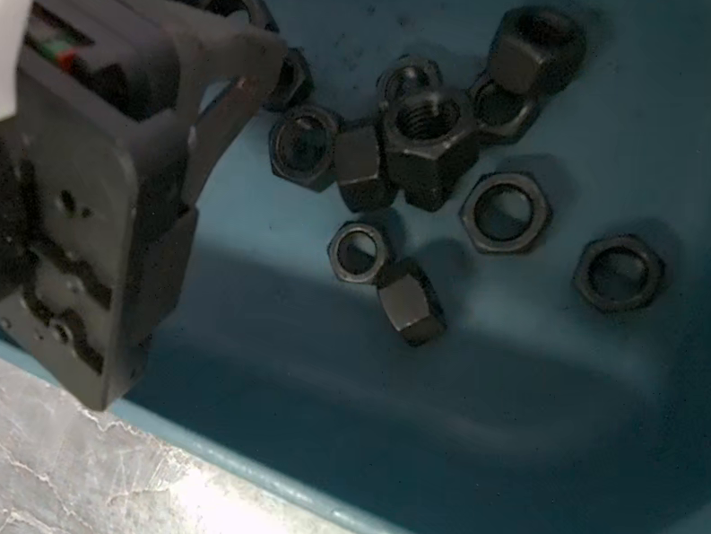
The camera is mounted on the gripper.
closer to viewer point (x=657, y=349) vs point (x=121, y=279) ... point (x=121, y=279)
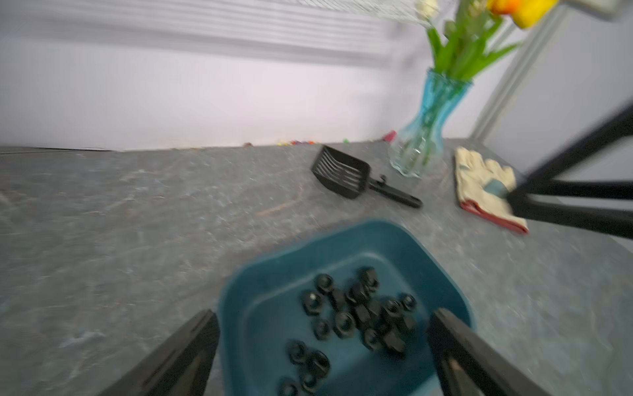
closer to viewer point (x=380, y=279) vs point (x=425, y=189) ... point (x=380, y=279)
